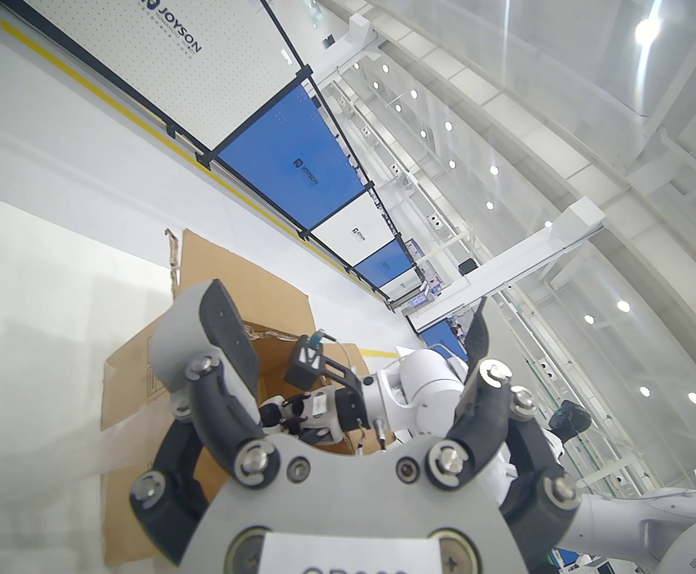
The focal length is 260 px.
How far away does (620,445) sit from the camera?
4.67 meters

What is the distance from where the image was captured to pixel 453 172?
6335mm

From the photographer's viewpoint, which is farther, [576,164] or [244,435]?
[576,164]

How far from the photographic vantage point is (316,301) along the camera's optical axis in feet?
8.36

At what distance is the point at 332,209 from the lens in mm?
2994

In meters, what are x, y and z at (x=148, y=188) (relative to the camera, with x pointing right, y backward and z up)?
(-1.139, -1.379, 0.545)

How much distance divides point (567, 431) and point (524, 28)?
542.3 cm

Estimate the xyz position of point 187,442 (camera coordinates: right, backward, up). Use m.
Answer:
(-0.051, -0.077, -0.048)

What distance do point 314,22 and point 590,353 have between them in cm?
903.2

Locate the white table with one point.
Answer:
[55, 283]

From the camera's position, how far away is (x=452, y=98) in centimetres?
536.9

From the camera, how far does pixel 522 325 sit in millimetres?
6192

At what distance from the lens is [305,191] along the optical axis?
2679 mm

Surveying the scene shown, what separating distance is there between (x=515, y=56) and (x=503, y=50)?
261 millimetres

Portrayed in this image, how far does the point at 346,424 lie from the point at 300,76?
91.24 inches

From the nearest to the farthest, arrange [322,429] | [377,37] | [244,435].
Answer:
1. [244,435]
2. [322,429]
3. [377,37]

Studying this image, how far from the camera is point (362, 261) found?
4.02 metres

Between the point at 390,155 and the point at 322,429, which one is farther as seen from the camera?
the point at 390,155
